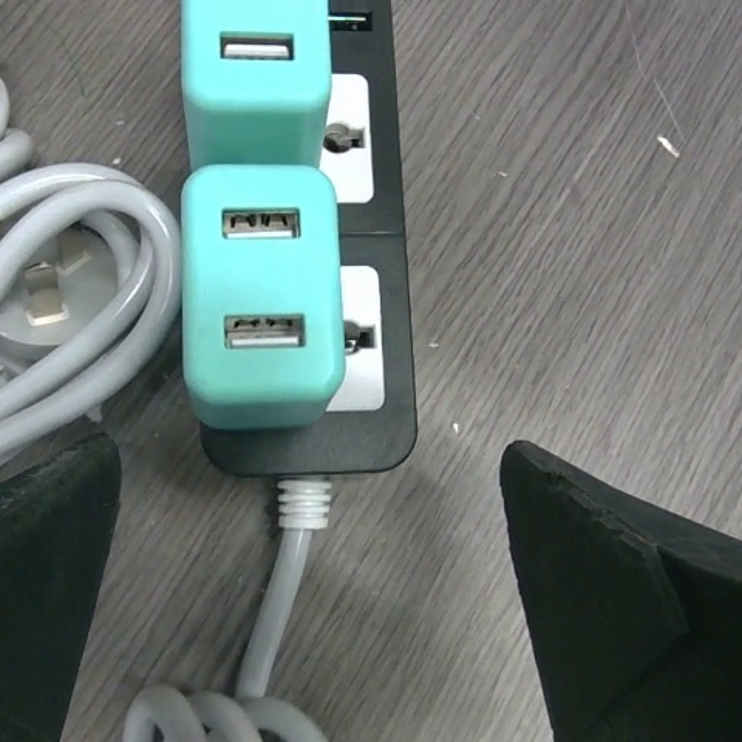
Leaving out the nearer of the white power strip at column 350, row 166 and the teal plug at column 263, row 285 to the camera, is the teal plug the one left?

no

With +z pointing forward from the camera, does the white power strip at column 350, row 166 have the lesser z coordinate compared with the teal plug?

no

